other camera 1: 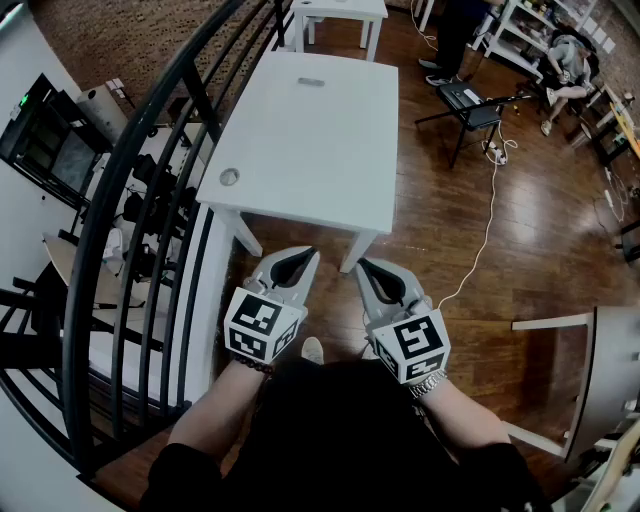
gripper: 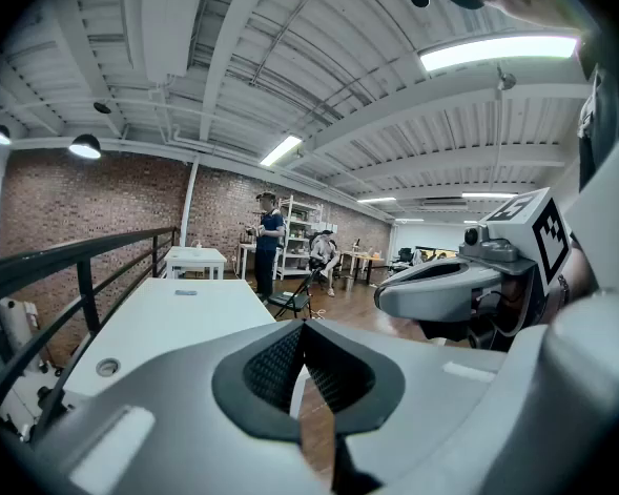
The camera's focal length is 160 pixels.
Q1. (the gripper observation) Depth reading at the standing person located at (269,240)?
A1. 201 cm

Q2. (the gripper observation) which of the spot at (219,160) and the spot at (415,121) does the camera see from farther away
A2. the spot at (219,160)

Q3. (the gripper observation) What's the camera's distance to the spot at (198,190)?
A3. 287 cm

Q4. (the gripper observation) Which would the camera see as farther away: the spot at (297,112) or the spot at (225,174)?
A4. the spot at (225,174)

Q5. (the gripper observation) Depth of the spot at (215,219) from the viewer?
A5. 317 cm

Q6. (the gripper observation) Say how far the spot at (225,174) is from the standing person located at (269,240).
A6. 239 cm

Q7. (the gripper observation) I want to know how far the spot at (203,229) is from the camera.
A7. 304 cm

